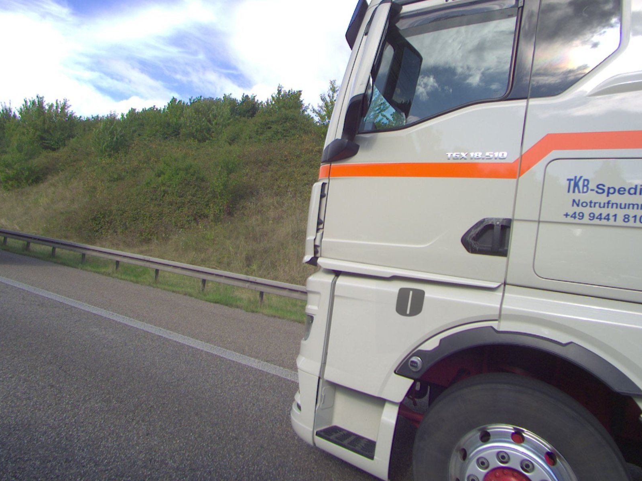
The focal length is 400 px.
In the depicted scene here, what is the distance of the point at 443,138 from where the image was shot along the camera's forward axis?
7.46 feet

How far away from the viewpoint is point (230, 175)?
1969 cm

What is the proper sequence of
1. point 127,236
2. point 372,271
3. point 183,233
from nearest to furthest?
point 372,271 → point 183,233 → point 127,236

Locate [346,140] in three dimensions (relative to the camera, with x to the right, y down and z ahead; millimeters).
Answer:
(162, -627, 2609)

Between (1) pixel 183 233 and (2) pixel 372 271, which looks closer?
(2) pixel 372 271

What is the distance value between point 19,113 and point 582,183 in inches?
2551

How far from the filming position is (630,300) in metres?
1.81

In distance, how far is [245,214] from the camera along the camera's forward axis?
19504 millimetres

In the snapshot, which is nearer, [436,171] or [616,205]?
[616,205]

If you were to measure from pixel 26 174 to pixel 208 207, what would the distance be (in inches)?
859

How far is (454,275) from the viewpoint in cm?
219

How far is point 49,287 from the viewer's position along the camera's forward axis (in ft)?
27.6

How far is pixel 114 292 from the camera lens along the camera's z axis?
29.2 feet

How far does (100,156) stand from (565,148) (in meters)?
36.9

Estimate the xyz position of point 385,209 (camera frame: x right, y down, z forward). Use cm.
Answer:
(38, -18, 240)

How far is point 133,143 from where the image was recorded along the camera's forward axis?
1374 inches

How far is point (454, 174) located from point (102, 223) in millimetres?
20534

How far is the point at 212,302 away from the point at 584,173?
29.4 ft

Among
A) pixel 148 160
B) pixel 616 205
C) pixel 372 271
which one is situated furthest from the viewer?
pixel 148 160

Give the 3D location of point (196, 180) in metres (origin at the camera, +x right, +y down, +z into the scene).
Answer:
(-6.51, -2.99, 20.46)

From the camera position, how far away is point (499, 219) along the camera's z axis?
2102 millimetres

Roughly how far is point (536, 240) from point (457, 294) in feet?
1.52
